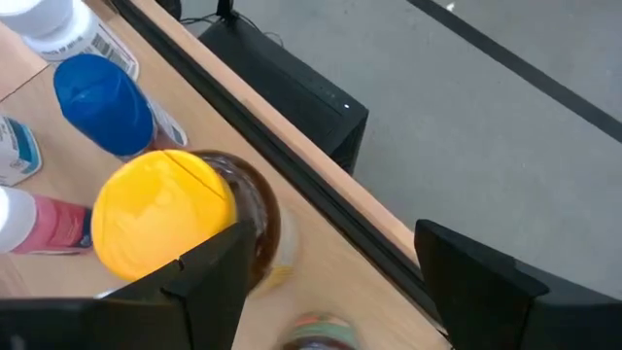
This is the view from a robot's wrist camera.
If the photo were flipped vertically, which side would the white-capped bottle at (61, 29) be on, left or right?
left
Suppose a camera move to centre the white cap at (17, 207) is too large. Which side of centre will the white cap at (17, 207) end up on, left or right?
right
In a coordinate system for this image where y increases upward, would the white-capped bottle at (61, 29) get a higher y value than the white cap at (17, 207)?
yes
